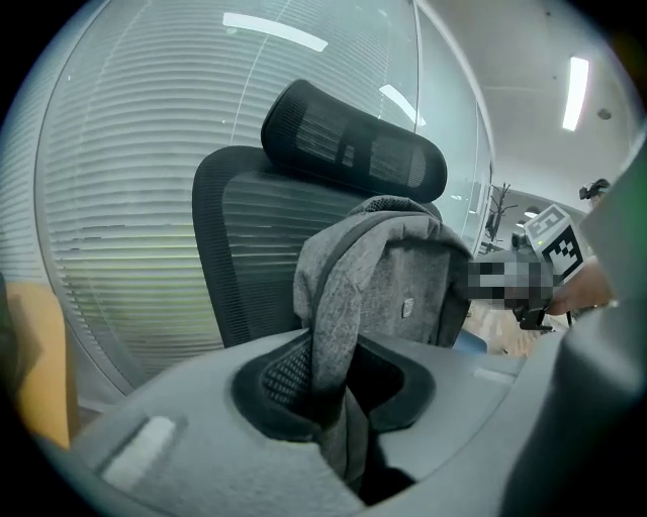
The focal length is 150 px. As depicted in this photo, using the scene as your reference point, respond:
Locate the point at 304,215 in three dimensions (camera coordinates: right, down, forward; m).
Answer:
(-0.034, -0.070, 0.252)

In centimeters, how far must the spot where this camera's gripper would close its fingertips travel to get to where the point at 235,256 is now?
18.7

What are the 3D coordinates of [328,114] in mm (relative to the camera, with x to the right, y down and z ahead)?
(5, -226, 190)

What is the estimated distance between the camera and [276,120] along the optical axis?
0.144 meters

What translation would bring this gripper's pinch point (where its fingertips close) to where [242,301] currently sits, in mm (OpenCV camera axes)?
(-141, 18, 113)

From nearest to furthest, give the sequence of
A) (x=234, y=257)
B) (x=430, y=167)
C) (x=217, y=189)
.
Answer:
(x=217, y=189) < (x=234, y=257) < (x=430, y=167)

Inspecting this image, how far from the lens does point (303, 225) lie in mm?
256

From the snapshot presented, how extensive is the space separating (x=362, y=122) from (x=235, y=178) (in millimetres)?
251

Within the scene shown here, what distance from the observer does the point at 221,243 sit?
19.6 cm

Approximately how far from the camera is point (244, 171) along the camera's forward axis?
19.3 cm

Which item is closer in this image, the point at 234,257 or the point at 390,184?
the point at 234,257

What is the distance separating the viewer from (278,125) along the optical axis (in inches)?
5.93

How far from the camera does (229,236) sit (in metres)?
0.206

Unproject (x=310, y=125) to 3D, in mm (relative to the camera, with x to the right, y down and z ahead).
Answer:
(-20, -190, 180)

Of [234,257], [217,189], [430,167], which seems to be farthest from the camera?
[430,167]

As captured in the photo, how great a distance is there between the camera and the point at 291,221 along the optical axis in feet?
0.803

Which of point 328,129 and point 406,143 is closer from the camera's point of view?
point 328,129

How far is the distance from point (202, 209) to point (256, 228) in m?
0.082

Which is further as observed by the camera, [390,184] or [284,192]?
[390,184]

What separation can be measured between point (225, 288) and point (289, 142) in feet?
0.748

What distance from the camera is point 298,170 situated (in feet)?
0.696

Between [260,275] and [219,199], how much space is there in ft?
0.427

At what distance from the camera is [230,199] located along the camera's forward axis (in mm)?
195

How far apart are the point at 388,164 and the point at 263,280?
32.0cm

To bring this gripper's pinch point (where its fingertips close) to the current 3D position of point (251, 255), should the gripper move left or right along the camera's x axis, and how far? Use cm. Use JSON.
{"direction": "left", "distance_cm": 12.4}

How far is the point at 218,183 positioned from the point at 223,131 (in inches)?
5.70
